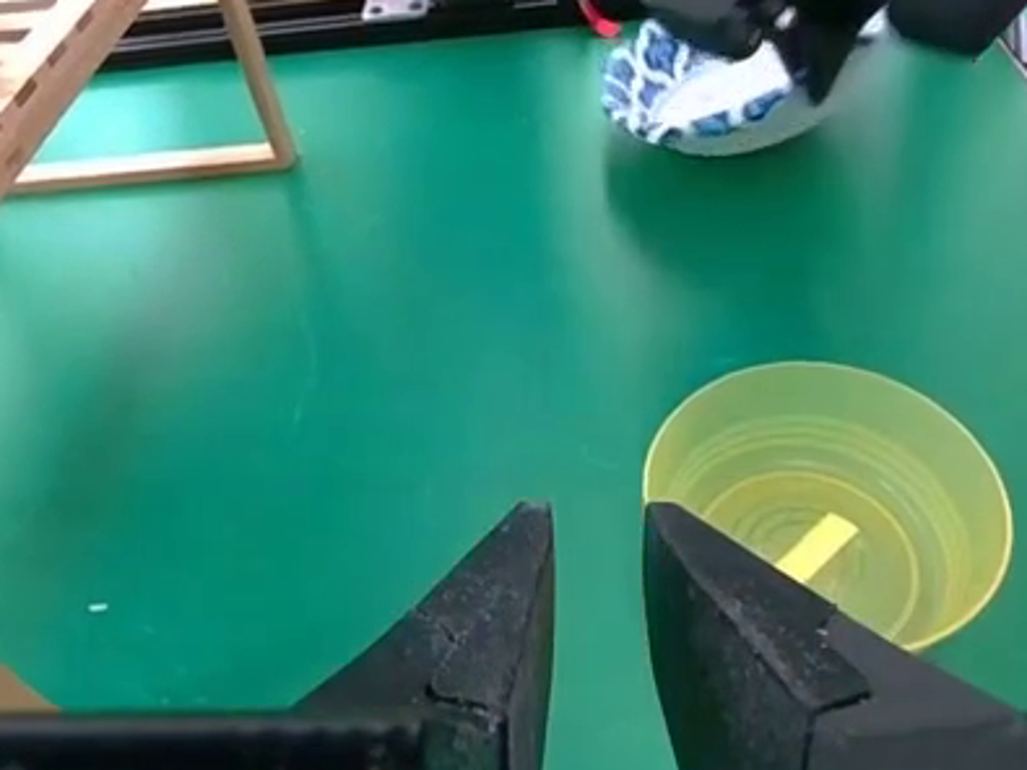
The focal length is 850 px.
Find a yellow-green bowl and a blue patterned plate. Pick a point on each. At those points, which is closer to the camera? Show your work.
Yellow-green bowl: at (822, 464), depth ≈ 33.5 cm
Blue patterned plate: at (703, 105), depth ≈ 48.1 cm
Depths: 33.5 < 48.1
Closer to the camera: yellow-green bowl
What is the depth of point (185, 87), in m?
0.656
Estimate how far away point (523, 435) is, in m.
0.393
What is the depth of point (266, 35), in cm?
67.3
